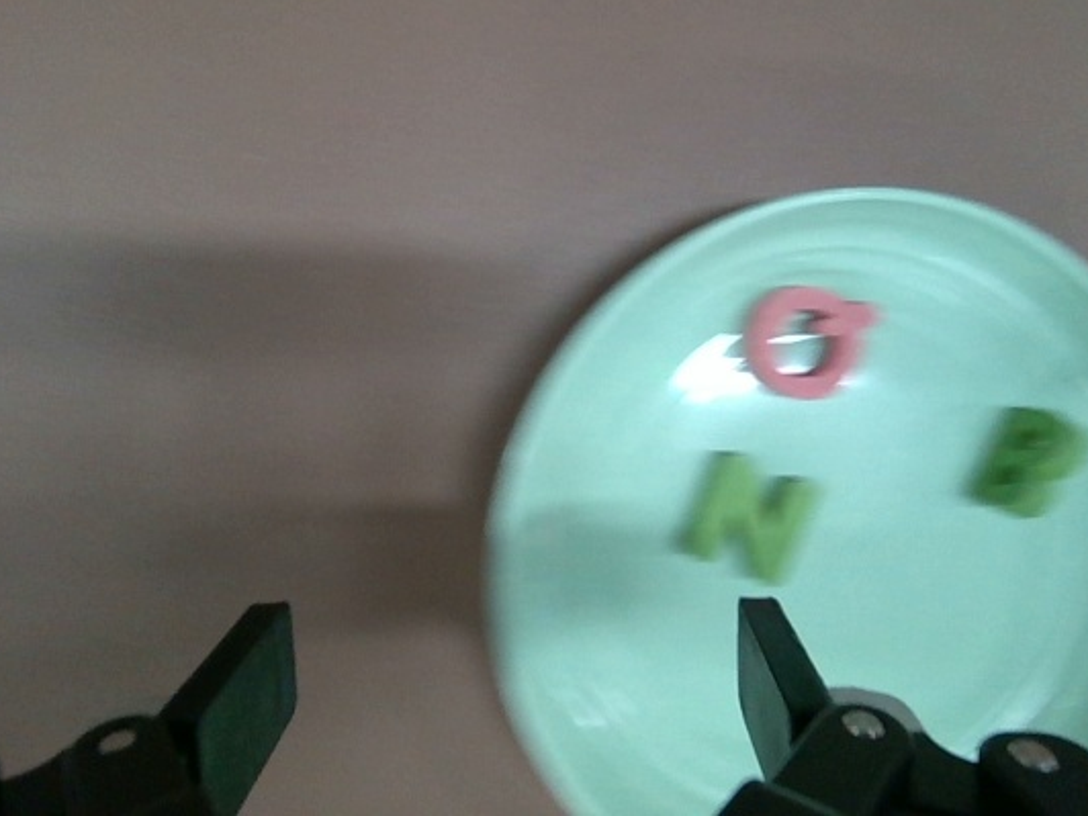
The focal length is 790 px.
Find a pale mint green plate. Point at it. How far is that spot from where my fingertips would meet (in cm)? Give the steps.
Where the fingertips would meet: at (515, 616), depth ≈ 16.4 cm
Pale mint green plate: at (1060, 622), depth ≈ 22.7 cm
Ahead = object depth − fingertip depth = 22.7 − 16.4 = 6.3 cm
Right of the fingertips ≈ 15.3 cm
Down from the fingertips ≈ 2.6 cm
Distance = √(ahead² + right² + down²) = √(6.3² + 15.3² + 2.6²) = 16.7 cm
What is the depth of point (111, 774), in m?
0.098
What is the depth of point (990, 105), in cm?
23.3
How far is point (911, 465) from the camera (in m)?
0.224
